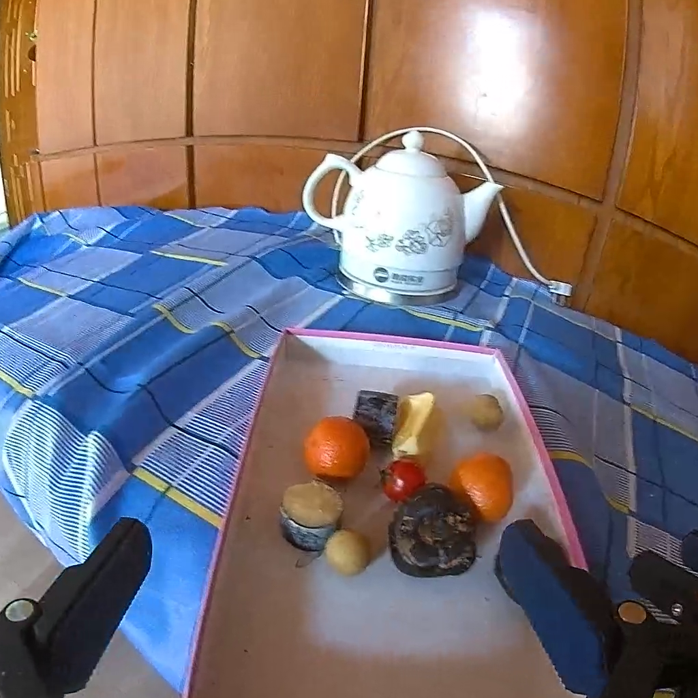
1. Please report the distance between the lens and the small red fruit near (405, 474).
235 millimeters
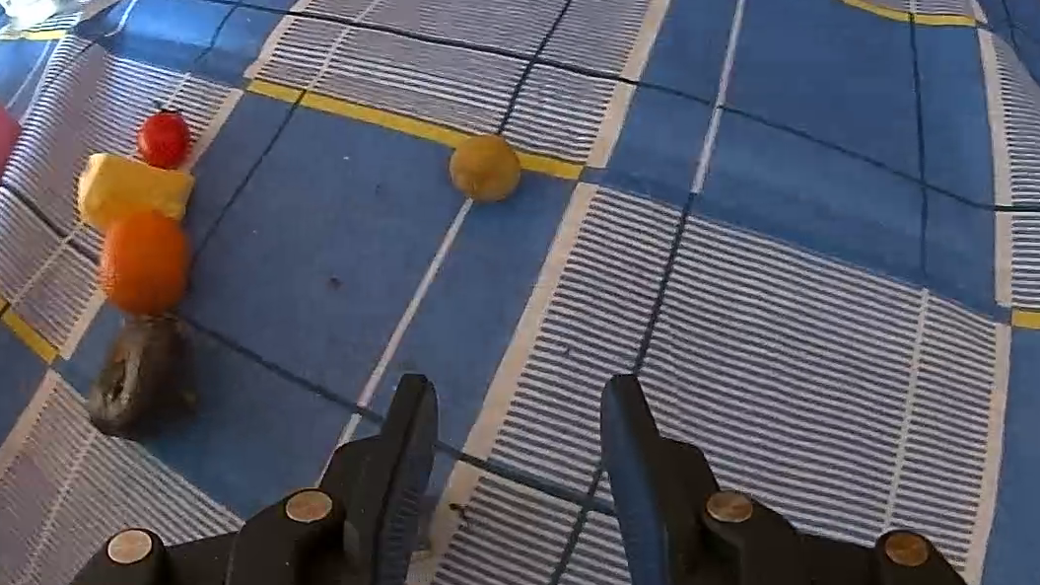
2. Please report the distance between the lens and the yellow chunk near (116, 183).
198 millimeters
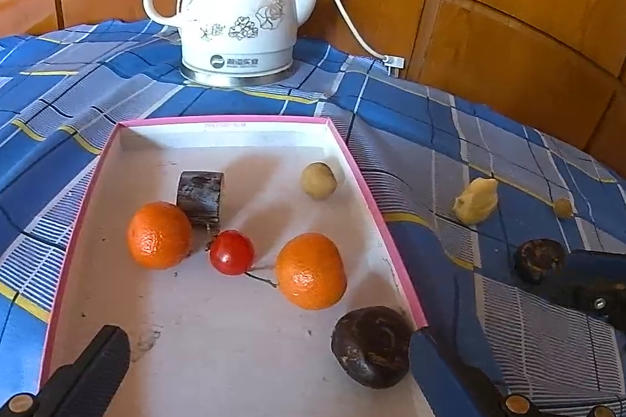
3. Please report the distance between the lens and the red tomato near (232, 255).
197 millimeters
